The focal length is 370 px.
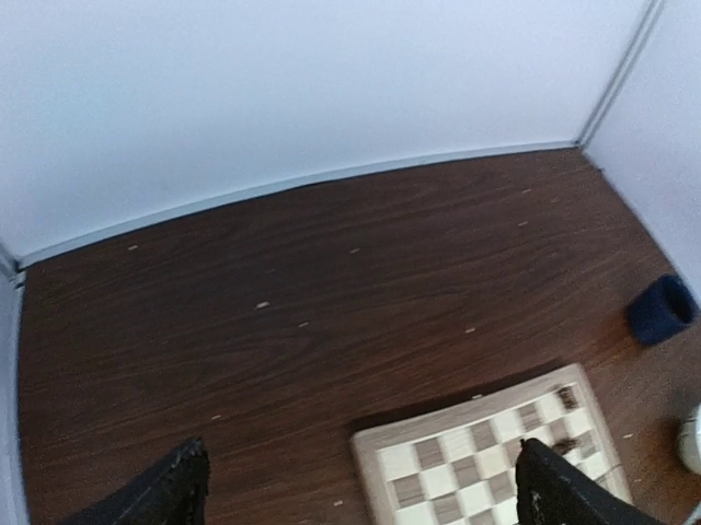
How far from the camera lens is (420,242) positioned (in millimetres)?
503

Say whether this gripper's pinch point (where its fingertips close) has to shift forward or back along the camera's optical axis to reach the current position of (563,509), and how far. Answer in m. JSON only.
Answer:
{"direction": "back", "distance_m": 0.029}

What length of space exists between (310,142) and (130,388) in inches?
16.00

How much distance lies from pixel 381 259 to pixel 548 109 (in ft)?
1.633

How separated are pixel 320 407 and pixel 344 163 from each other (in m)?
0.375

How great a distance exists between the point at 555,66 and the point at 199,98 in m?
0.600

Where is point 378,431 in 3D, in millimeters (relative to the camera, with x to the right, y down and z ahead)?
(18, 154, 337)

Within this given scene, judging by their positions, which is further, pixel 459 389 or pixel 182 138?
pixel 182 138

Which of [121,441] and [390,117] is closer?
[121,441]

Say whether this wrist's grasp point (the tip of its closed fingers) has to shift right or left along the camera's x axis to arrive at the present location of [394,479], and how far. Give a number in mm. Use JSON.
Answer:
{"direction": "right", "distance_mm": 32}

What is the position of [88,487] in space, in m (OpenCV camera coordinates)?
(-0.295, 0.232, 0.278)

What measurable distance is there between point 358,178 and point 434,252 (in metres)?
0.170

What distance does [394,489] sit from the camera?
30.6 cm

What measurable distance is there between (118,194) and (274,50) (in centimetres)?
29.0

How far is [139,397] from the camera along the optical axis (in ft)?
1.132

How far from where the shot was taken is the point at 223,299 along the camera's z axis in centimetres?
42.4

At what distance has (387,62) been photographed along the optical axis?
17.51 inches

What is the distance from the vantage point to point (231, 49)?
0.352 meters

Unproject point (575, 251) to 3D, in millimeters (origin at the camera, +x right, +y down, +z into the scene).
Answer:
(352, -37, 532)

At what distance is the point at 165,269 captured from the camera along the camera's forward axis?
1.432 feet

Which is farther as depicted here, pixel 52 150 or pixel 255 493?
pixel 52 150

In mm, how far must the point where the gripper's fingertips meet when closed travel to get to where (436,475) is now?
275

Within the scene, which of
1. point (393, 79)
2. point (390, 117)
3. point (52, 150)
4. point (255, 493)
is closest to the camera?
point (255, 493)

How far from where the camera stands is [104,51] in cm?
28.2

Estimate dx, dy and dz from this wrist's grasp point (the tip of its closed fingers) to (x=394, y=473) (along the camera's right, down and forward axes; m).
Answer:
(0.032, 0.137, 0.222)

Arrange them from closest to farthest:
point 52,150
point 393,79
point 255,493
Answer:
1. point 255,493
2. point 52,150
3. point 393,79

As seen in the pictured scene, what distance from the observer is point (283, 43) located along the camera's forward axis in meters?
0.371
